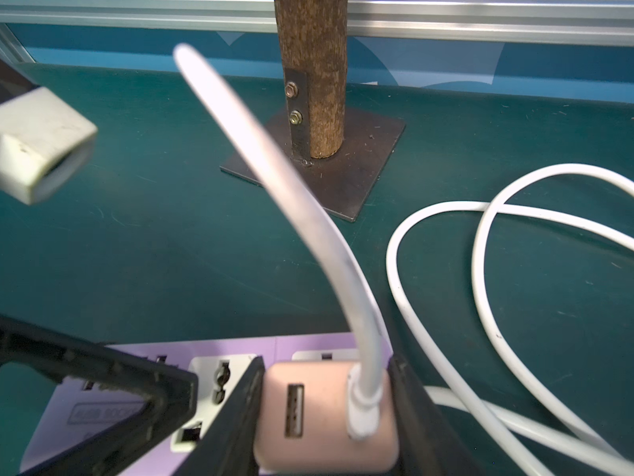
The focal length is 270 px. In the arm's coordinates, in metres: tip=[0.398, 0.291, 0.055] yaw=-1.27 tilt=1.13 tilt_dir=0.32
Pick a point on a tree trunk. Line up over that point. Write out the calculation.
Tree trunk: pixel (319, 83)
Spot straight below the gripper: (336, 399)
Gap right in the picture ≈ -0.009 m
Gap up in the picture ≈ 0.190 m
Picture right, in the arm's axes = (cos(yaw), sin(yaw)) = (cos(-1.27), sin(-1.27)) = (0.296, -0.955)
Picture up, in the arm's axes = (-sin(yaw), cos(yaw)) = (0.955, 0.296)
Move = gap right × picture right + gap up × picture up = -0.009 × (0.296, -0.955) + 0.190 × (0.955, 0.296) = (0.179, 0.065) m
New position = tip + move = (0.398, 0.291) + (0.179, 0.065) = (0.577, 0.356) m
Length of the move = √(0.179² + 0.065²) = 0.190 m
Lined up before the move (within 0.02 m)? 0.190 ≥ 0.02, so no
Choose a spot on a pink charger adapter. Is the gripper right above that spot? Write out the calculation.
Pink charger adapter: pixel (323, 412)
Spot straight below the gripper: (336, 399)
Gap right in the picture ≈ -0.004 m
Gap up in the picture ≈ -0.011 m
Picture right, in the arm's axes = (cos(yaw), sin(yaw)) = (cos(-1.27), sin(-1.27)) = (0.296, -0.955)
Picture up, in the arm's axes = (-sin(yaw), cos(yaw)) = (0.955, 0.296)
Move = gap right × picture right + gap up × picture up = -0.004 × (0.296, -0.955) + (-0.011) × (0.955, 0.296) = (-0.012, 0.001) m
New position = tip + move = (0.398, 0.291) + (-0.012, 0.001) = (0.386, 0.292) m
Length of the move = √((-0.012)² + 0.001²) = 0.012 m
Lined up (within 0.02 m)? 0.012 < 0.02, so yes
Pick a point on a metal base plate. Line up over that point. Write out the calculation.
Metal base plate: pixel (344, 173)
Spot straight below the gripper: (336, 399)
Gap right in the picture ≈ 0.011 m
Gap up in the picture ≈ 0.156 m
Picture right, in the arm's axes = (cos(yaw), sin(yaw)) = (cos(-1.27), sin(-1.27)) = (0.296, -0.955)
Picture up, in the arm's axes = (-sin(yaw), cos(yaw)) = (0.955, 0.296)
Move = gap right × picture right + gap up × picture up = 0.011 × (0.296, -0.955) + 0.156 × (0.955, 0.296) = (0.152, 0.036) m
New position = tip + move = (0.398, 0.291) + (0.152, 0.036) = (0.550, 0.327) m
Length of the move = √(0.152² + 0.036²) = 0.156 m
Lined up before the move (within 0.02 m)? 0.156 ≥ 0.02, so no
